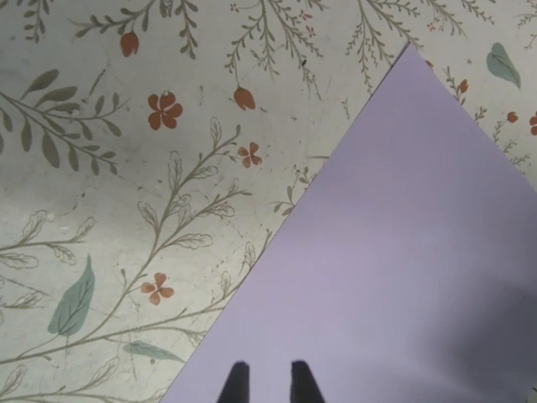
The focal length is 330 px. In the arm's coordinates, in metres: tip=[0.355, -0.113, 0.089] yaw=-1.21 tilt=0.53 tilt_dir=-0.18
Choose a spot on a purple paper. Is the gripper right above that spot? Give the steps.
Purple paper: pixel (418, 279)
Where the gripper would land: (224, 292)
Gap right in the picture ≈ 0.116 m
Gap up in the picture ≈ -0.002 m
Picture right, in the arm's axes = (cos(yaw), sin(yaw)) = (cos(-1.21), sin(-1.21)) = (0.353, -0.936)
Picture up, in the arm's axes = (-sin(yaw), cos(yaw)) = (0.936, 0.353)
Move = gap right * picture right + gap up * picture up = 0.116 * (0.353, -0.936) + (-0.002) * (0.936, 0.353) = (0.039, -0.109) m
New position = tip + move = (0.355, -0.113) + (0.039, -0.109) = (0.394, -0.222) m
Length of the move = sqrt(0.039^2 + (-0.109)^2) = 0.116 m
Lined up (within 0.02 m)? 0.116 >= 0.02, so no
